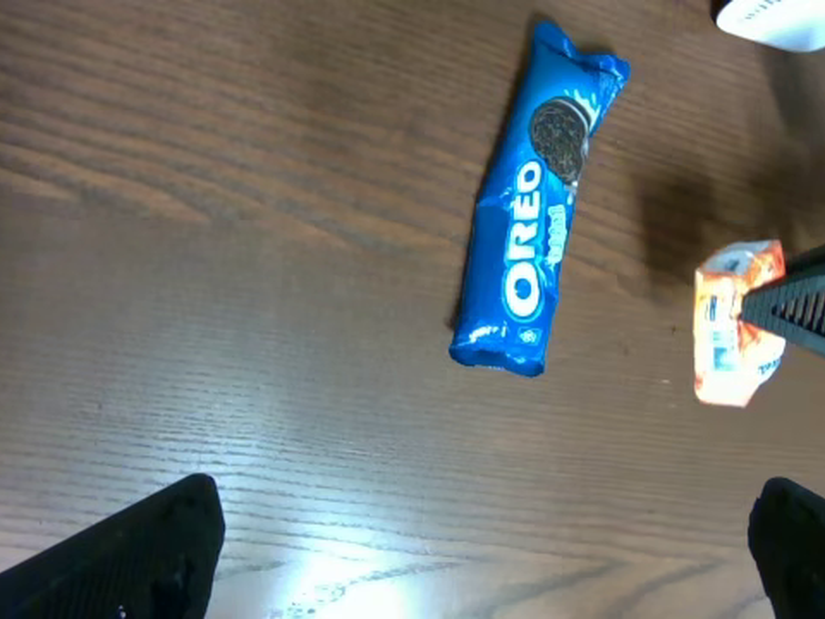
The arm's lateral step to align the jaws with the packet located at [538, 195] is 3.0 cm right.
The along-axis distance from the fingertips to the packet located at [538, 195] works out to 23.4 cm.
